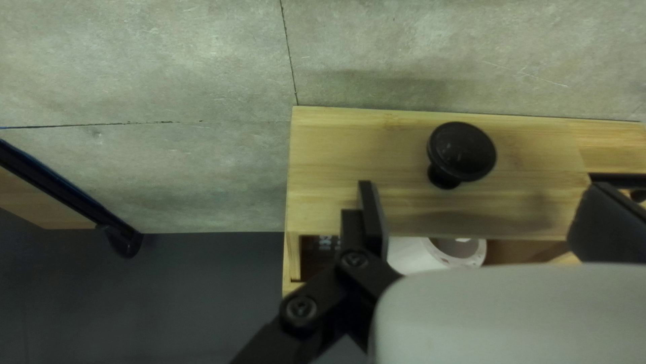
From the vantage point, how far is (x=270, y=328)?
0.095 meters

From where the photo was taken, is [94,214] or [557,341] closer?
[557,341]

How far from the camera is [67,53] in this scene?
27.1cm

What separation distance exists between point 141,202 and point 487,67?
46.4 centimetres

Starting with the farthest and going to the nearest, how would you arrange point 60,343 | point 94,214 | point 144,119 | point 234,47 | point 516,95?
point 60,343
point 94,214
point 144,119
point 516,95
point 234,47

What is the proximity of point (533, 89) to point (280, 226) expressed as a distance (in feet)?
1.331

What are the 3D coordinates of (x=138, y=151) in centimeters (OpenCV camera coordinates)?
(-20.1, -3.4, 39.2)

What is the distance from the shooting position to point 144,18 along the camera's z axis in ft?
0.798

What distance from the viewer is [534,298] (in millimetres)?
73

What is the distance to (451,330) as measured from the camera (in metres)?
0.069

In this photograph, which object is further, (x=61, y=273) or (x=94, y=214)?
(x=61, y=273)

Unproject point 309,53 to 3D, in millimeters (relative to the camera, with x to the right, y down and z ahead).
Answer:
(-11, -97, 270)

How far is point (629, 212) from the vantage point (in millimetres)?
122

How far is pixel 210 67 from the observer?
0.284 m

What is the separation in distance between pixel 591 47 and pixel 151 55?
12.85 inches

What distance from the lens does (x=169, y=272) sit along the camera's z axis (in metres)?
0.618

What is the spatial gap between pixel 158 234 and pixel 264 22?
50.5cm

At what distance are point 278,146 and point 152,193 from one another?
21.7 centimetres

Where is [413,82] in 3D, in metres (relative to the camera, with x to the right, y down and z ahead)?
(0.074, -0.082, 0.296)

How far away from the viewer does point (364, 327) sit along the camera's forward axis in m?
0.109

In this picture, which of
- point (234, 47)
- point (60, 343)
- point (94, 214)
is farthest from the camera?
point (60, 343)

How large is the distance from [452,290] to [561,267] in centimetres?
2.7

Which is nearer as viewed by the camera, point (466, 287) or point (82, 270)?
point (466, 287)
